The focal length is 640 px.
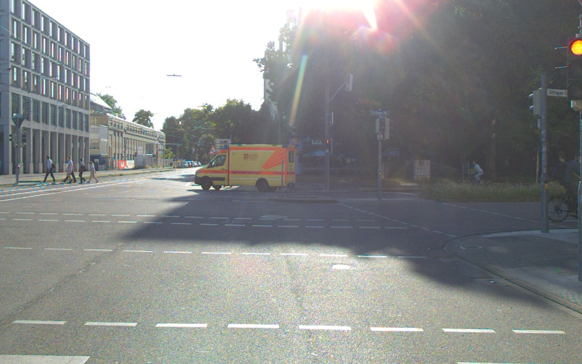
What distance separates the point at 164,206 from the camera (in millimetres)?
21481

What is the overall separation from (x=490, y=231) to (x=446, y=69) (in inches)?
1103

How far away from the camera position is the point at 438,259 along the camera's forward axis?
1110cm

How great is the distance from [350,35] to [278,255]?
3669 centimetres

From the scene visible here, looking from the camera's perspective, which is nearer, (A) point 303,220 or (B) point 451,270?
(B) point 451,270

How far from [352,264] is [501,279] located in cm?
234

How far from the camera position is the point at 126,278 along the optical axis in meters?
8.68

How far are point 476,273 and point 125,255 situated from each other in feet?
18.5

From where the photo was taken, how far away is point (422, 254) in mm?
11657

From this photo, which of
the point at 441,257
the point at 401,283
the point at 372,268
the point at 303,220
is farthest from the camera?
the point at 303,220

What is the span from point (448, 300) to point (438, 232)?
777 centimetres

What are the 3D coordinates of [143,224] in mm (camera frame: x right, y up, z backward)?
(-3645, -1008, -15653)

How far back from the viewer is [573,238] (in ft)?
42.6

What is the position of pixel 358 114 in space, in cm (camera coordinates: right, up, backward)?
(461, 439, -4364)

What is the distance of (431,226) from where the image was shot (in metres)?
16.7

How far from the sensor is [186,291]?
311 inches

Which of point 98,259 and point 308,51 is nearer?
point 98,259

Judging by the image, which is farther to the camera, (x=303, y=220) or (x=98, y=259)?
(x=303, y=220)

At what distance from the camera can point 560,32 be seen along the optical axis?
4282 centimetres

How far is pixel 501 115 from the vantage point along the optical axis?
4285 cm

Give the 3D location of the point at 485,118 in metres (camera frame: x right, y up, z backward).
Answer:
(15.15, 4.71, -49.83)

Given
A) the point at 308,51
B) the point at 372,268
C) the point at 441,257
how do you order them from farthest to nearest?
the point at 308,51, the point at 441,257, the point at 372,268

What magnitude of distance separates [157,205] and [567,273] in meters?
15.4
